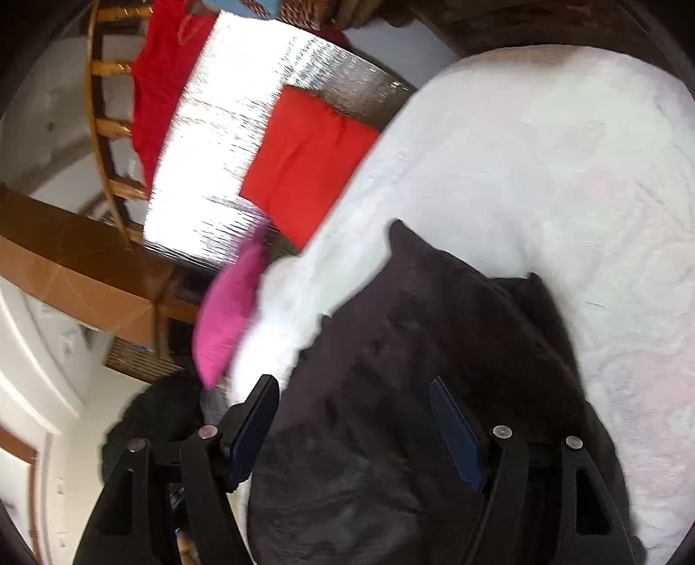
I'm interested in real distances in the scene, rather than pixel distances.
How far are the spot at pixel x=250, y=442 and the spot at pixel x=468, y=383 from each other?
Around 116 millimeters.
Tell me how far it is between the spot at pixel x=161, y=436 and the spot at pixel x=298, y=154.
999 millimeters
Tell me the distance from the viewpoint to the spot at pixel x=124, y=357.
Looks like 3308 millimeters.
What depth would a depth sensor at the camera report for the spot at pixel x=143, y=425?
Roughly 663 millimeters from the viewpoint.
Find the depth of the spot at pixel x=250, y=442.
That's 78 millimeters.
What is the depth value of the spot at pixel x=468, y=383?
137 millimeters from the camera.
